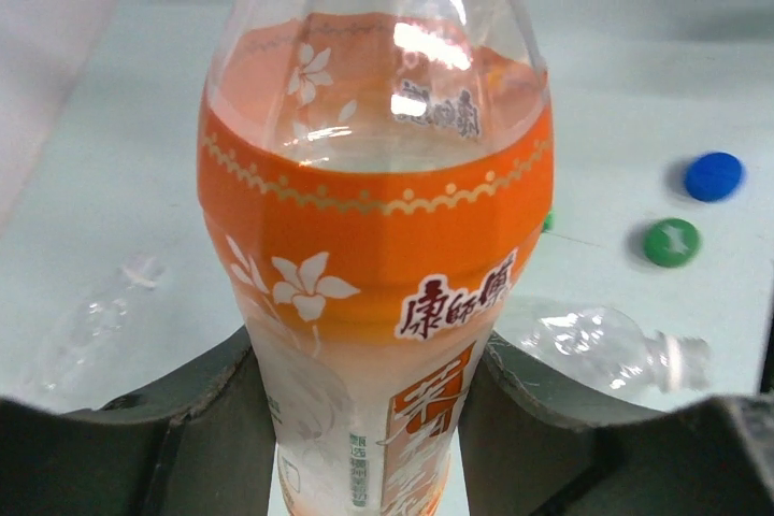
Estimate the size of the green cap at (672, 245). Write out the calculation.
Actual size ≈ 3.0 cm
Edge pixels: (672, 218), (672, 267)
Size in pixels = 267 - 218 = 49 px
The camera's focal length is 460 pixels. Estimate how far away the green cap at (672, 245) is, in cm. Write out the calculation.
Distance = focal length * actual size / size in pixels = 460 * 3.0 / 49 = 28.2 cm
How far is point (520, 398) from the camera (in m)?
0.08
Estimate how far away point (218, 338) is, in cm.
38.4
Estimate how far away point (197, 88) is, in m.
0.48
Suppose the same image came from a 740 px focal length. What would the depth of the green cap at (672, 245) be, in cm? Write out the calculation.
Distance = focal length * actual size / size in pixels = 740 * 3.0 / 49 = 45.3 cm
